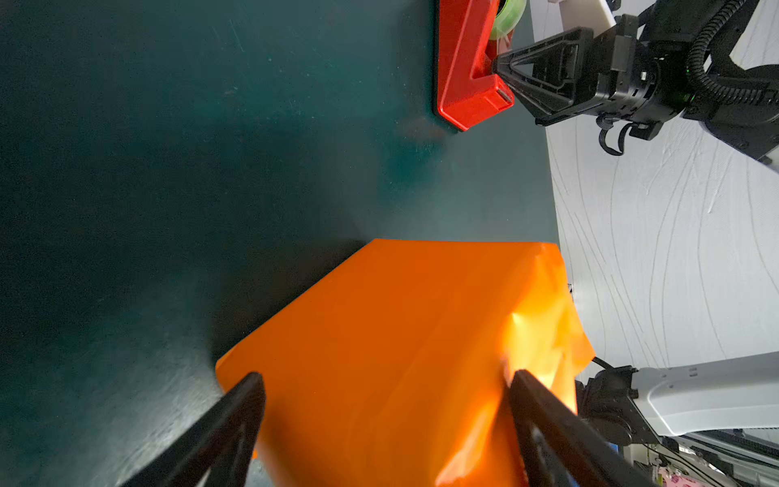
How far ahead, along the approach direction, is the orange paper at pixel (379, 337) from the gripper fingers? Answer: 2.3cm
